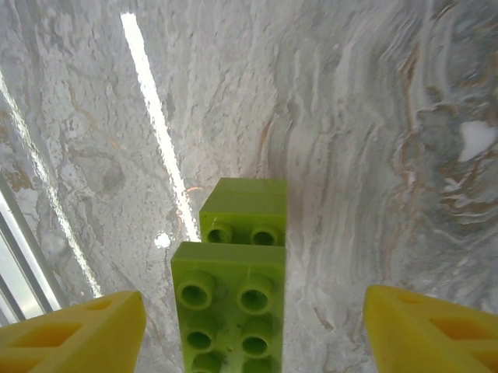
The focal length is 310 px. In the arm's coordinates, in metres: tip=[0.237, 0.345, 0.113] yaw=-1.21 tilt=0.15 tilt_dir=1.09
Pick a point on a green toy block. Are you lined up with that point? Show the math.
Green toy block: pixel (231, 295)
Where the gripper would land: (253, 301)
Offset right in the picture ~ -0.005 m
Offset up in the picture ~ 0.008 m
Picture right, in the arm's axes = (cos(yaw), sin(yaw)) = (cos(-1.21), sin(-1.21)) = (0.353, -0.936)
Picture up, in the arm's axes = (-sin(yaw), cos(yaw)) = (0.936, 0.353)
Move = offset right * picture right + offset up * picture up = -0.005 * (0.353, -0.936) + 0.008 * (0.936, 0.353) = (0.006, 0.008) m
Goal = tip + move = (0.237, 0.345) + (0.006, 0.008) = (0.243, 0.353) m
Length of the move = sqrt(0.006**2 + 0.008**2) = 0.010 m
Lined up (within 0.02 m)? 0.010 < 0.02, so yes
